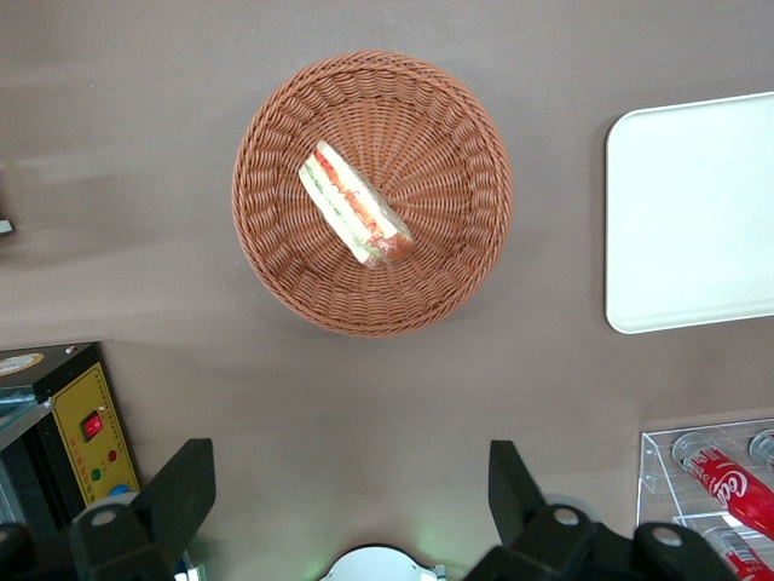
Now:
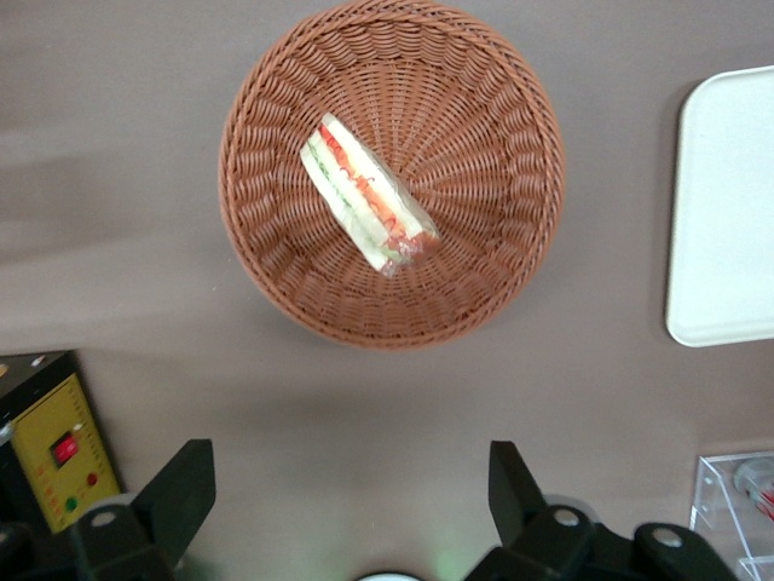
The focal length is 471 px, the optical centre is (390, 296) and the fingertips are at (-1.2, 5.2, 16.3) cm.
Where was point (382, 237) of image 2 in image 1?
[365, 237]
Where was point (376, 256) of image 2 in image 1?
[361, 252]
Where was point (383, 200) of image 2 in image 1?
[366, 208]
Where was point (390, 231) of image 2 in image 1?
[371, 232]
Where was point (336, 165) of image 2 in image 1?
[328, 181]
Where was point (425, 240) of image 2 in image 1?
[400, 240]
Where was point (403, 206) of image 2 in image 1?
[382, 214]
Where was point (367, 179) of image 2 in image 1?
[353, 193]
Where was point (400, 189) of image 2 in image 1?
[380, 201]
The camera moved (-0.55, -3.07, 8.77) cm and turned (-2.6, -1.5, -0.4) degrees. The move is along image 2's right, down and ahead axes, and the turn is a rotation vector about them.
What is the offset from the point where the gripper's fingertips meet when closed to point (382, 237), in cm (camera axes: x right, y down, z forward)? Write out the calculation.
In image 1: (365, 237)
Lens distortion: small
With the camera's turn undone = (365, 237) rotated by (2.6, 1.5, 0.4) degrees = (378, 215)
Parallax in y = 215 - 237 = -22 px
Pixels from centre = 215 - 296 = -81 px
Depth = (focal length * move down - pixels from centre * move ahead) / parallax = (471 * (-3.07) - (-81) * 8.77) / (-22) = (-1445.97 - (-710.37)) / (-22) = -735.6 / (-22) = 33.4 cm
Right of the camera = (x - centre x) * depth / focal length = (382 - 390) * 33.4 / 471 = -0.6 cm
Down from the camera = (y - centre y) * depth / focal length = (237 - 296) * 33.4 / 471 = -4.2 cm
From the fingertips = (right, down, depth) - fingertips = (-0.6, -4.2, 33.4) - (-1.2, 5.2, 16.3) = (0.6, -9.4, 17.1) cm
Would the fingertips close on that exact spot? no
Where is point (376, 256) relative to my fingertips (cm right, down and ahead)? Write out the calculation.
In image 1: (361, 252)
Lens distortion: small
With the camera's turn undone = (361, 252) rotated by (2.6, 1.5, 0.4) degrees = (374, 230)
Parallax in y = 230 - 256 = -26 px
Pixels from centre = 230 - 296 = -66 px
Depth = (focal length * move down - pixels from centre * move ahead) / parallax = (471 * (-3.07) - (-66) * 8.77) / (-26) = (-1445.97 - (-578.82)) / (-26) = -867.15 / (-26) = 33.4 cm
Right of the camera = (x - centre x) * depth / focal length = (376 - 390) * 33.4 / 471 = -1.0 cm
Down from the camera = (y - centre y) * depth / focal length = (256 - 296) * 33.4 / 471 = -2.8 cm
From the fingertips = (right, down, depth) - fingertips = (-1.0, -2.8, 33.4) - (-1.2, 5.2, 16.3) = (0.2, -8.0, 17.1) cm
Would the fingertips close on that exact spot? no
